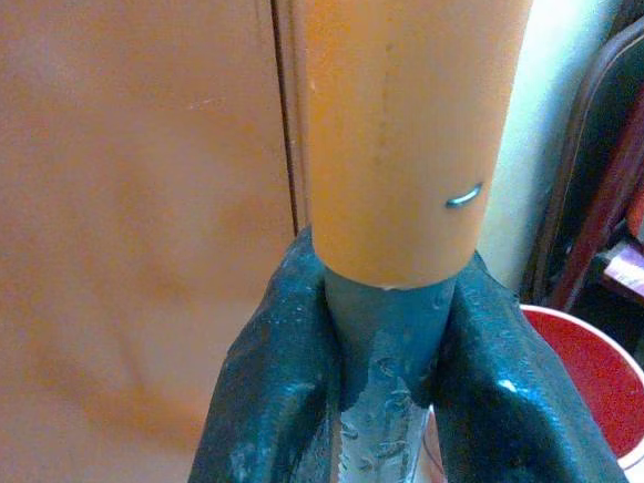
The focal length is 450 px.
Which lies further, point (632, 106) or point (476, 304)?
point (632, 106)

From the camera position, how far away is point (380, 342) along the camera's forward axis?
0.067 m

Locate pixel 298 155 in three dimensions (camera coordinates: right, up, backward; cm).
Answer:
(-2.1, 7.7, -40.7)

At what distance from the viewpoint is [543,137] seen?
694 mm

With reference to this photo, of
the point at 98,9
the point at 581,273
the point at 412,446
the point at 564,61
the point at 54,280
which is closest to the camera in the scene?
the point at 412,446

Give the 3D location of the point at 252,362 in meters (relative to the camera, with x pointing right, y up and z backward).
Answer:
(-0.009, -0.017, -0.062)

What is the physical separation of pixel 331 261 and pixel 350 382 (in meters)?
0.024

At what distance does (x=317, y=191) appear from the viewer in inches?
2.38

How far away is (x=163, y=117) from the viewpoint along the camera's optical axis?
0.307m

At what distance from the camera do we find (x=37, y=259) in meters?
0.295

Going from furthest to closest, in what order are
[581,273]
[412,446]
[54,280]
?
[581,273] → [54,280] → [412,446]

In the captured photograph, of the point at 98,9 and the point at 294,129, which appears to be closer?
the point at 98,9

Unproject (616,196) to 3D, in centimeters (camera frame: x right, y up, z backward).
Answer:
(46.0, 7.0, -68.8)

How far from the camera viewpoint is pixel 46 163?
271 mm

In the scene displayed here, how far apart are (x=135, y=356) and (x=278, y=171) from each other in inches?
7.93

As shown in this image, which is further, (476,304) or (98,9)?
(98,9)

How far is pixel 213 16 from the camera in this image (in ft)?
0.963

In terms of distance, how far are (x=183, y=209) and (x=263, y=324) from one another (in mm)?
305

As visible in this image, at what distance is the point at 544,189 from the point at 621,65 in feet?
0.813

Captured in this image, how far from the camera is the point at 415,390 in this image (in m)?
0.075

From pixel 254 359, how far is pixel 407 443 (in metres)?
0.040

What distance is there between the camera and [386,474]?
0.091 m

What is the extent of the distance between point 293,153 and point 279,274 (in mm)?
337
